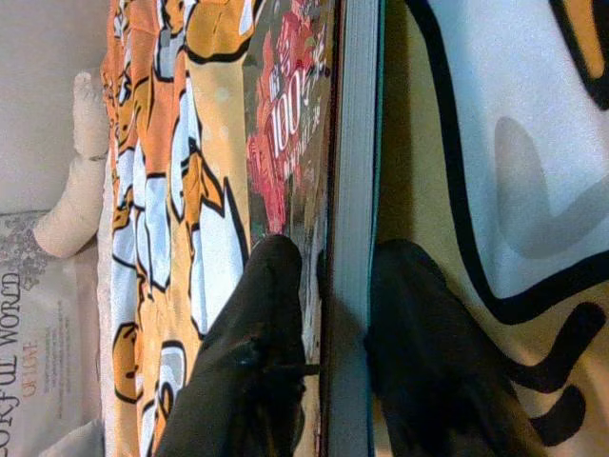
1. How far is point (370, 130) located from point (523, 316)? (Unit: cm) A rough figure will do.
About 5 centimetres apart.
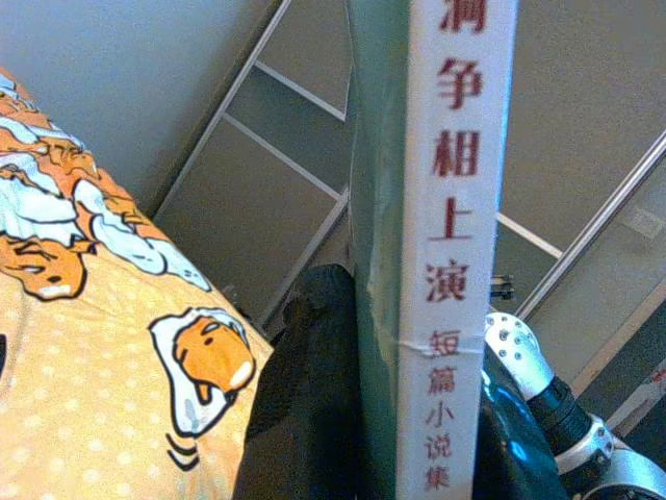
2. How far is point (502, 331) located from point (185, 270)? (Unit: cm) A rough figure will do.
About 53 centimetres apart.
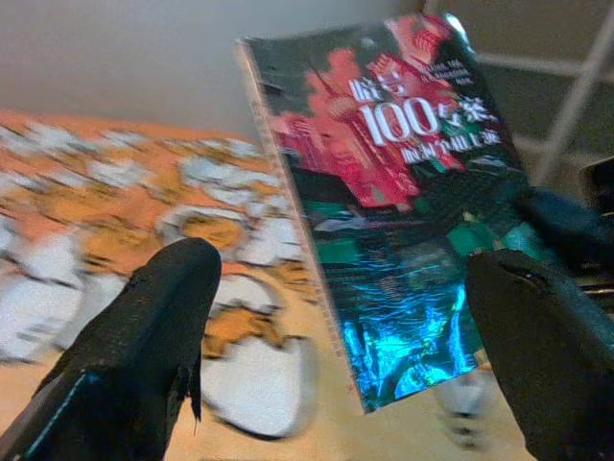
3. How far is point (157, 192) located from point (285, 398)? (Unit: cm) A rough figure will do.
About 53 centimetres apart.
